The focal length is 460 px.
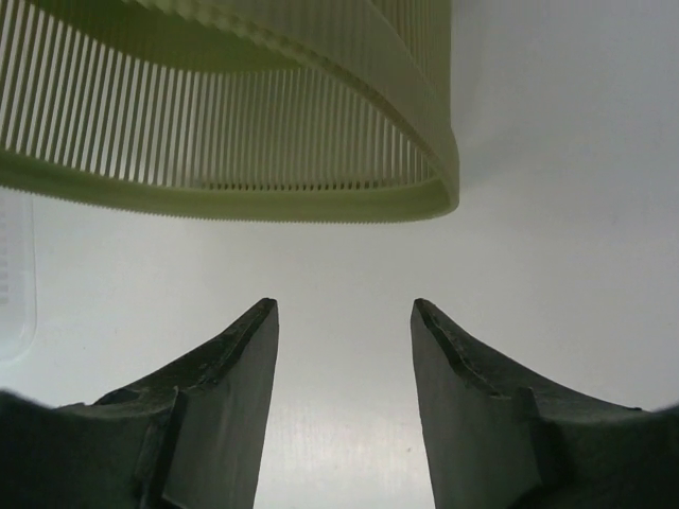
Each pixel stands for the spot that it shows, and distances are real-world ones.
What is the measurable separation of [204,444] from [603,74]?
0.885ft

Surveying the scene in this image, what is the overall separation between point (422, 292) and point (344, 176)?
0.085 m

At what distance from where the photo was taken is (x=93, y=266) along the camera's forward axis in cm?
37.7

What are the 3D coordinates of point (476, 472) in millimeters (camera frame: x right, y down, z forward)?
(23, 36, 76)

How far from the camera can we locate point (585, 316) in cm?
24.6

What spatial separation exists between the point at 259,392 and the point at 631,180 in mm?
227

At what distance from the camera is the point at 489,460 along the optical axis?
6.9 centimetres

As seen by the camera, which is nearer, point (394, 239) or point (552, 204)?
point (552, 204)

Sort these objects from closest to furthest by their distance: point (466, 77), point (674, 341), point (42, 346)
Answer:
point (674, 341), point (466, 77), point (42, 346)

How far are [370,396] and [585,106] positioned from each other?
0.691 feet

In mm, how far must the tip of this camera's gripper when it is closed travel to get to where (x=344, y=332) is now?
151

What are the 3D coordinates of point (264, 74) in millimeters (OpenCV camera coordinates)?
(-47, -113, 289)

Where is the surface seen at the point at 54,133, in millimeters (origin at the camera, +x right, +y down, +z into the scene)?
(-158, -67, 255)

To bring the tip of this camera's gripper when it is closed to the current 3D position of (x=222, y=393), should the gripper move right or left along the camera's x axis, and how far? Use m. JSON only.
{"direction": "left", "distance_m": 0.023}

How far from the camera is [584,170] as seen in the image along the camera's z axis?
0.246 metres

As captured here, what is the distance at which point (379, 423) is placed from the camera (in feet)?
0.942

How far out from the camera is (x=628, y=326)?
23.8 cm

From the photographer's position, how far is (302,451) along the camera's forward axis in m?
0.306

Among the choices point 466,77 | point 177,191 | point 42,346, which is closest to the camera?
point 466,77

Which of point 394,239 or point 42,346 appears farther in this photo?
point 42,346

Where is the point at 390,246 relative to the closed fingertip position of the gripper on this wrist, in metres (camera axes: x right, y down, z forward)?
(0.030, -0.022, 0.136)

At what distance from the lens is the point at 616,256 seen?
24.0cm

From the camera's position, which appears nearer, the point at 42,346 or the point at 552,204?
the point at 552,204

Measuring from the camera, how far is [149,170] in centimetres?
28.1

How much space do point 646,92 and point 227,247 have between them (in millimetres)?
272

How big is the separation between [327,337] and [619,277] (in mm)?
174

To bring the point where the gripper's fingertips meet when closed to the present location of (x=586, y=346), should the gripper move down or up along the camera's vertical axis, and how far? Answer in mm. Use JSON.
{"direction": "down", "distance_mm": 33}
